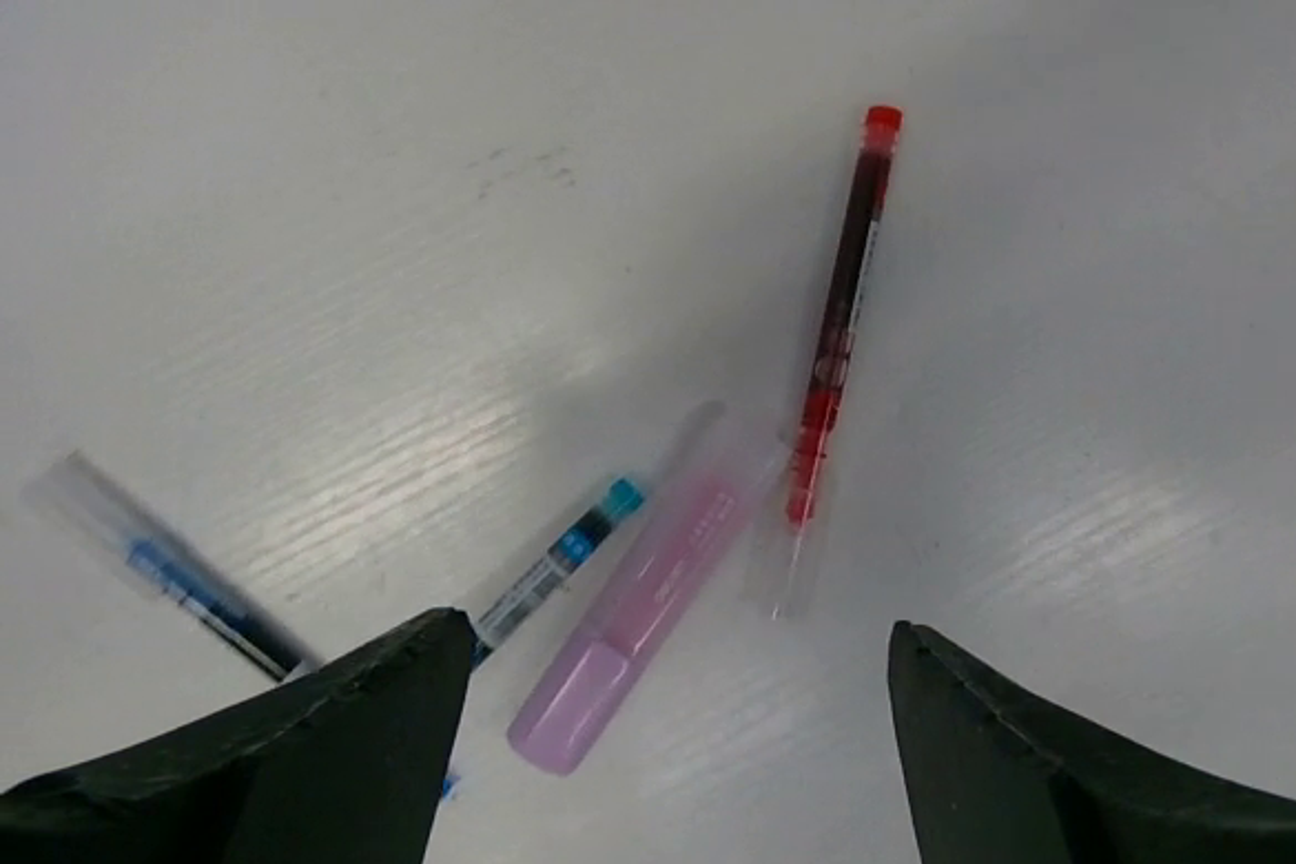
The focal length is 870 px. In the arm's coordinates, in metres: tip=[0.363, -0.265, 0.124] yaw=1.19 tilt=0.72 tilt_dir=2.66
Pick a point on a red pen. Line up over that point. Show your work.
Red pen: pixel (882, 120)
Where the gripper would land: (658, 539)
Gap right in the image ~ 0.059 m
Gap up in the image ~ 0.112 m
Image right, in the arm's axes = (cos(yaw), sin(yaw)) = (cos(1.19), sin(1.19)) = (0.372, 0.928)
Image up, in the arm's axes = (-sin(yaw), cos(yaw)) = (-0.928, 0.372)
Move = gap right * image right + gap up * image up = 0.059 * (0.372, 0.928) + 0.112 * (-0.928, 0.372) = (-0.082, 0.096) m
Target = tip + move = (0.363, -0.265) + (-0.082, 0.096) = (0.281, -0.169) m
Distance to move = sqrt((-0.082)**2 + 0.096**2) = 0.126 m
Lined up before the move (within 0.02 m)? 0.126 >= 0.02, so no
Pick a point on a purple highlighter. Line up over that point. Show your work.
Purple highlighter: pixel (705, 504)
Where the gripper would land: (658, 539)
Gap right in the image ~ 0.013 m
Gap up in the image ~ 0.010 m
Image right, in the arm's axes = (cos(yaw), sin(yaw)) = (cos(1.19), sin(1.19)) = (0.372, 0.928)
Image up, in the arm's axes = (-sin(yaw), cos(yaw)) = (-0.928, 0.372)
Move = gap right * image right + gap up * image up = 0.013 * (0.372, 0.928) + 0.010 * (-0.928, 0.372) = (-0.004, 0.016) m
Target = tip + move = (0.363, -0.265) + (-0.004, 0.016) = (0.359, -0.249) m
Distance to move = sqrt((-0.004)**2 + 0.016**2) = 0.016 m
Lined up before the move (within 0.02 m)? 0.016 < 0.02, so yes
